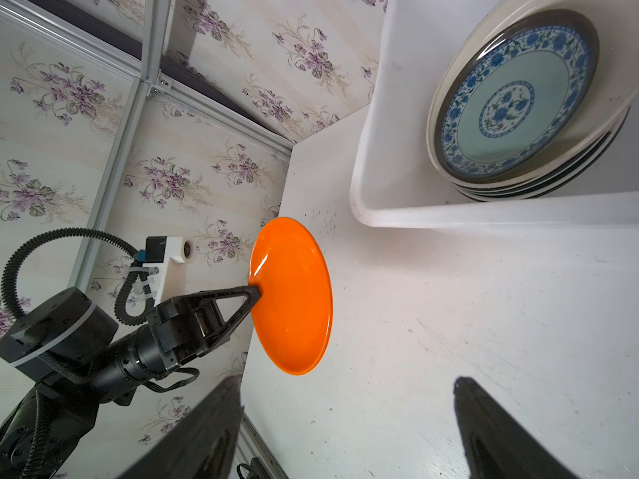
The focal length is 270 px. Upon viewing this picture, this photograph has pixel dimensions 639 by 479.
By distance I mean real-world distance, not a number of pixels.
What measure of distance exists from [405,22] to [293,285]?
0.319m

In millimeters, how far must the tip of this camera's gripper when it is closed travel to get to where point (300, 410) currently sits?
495

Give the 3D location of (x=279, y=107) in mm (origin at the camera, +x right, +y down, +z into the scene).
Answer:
(-106, -337, 745)

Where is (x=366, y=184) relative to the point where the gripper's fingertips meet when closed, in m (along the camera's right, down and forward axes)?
(0.044, -0.105, 0.193)

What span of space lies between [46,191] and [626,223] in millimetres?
866

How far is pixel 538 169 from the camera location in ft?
0.643

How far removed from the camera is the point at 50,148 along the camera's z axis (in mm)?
611

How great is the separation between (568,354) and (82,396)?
0.487 metres

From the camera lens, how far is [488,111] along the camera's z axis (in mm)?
269

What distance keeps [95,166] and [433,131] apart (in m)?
0.719

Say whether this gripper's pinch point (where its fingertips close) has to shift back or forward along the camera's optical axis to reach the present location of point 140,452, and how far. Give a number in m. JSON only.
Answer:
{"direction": "back", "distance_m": 0.028}

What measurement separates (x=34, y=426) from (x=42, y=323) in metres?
0.095

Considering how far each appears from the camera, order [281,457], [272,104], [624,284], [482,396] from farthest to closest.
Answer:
1. [272,104]
2. [281,457]
3. [624,284]
4. [482,396]

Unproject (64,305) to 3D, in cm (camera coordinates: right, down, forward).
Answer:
(-24.9, 6.1, 29.0)

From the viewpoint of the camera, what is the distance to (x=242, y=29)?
0.555 m

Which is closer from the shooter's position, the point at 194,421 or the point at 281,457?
the point at 194,421

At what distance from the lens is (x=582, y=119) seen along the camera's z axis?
192 millimetres

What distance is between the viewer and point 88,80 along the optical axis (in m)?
0.640

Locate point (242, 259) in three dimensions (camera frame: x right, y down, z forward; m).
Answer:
(-0.226, 0.055, 0.829)

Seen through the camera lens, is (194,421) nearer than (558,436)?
Yes

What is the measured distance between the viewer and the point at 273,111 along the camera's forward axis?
2.543 feet

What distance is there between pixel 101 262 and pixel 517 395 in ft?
2.638

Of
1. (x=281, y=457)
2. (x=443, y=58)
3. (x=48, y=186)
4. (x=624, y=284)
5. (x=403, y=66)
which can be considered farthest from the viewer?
(x=48, y=186)

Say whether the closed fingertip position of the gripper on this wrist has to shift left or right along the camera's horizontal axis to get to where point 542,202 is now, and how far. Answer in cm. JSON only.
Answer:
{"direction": "right", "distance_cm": 11.9}

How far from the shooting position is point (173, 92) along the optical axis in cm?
70.6

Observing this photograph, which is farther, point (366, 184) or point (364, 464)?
point (364, 464)

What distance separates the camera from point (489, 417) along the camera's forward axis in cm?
6.9
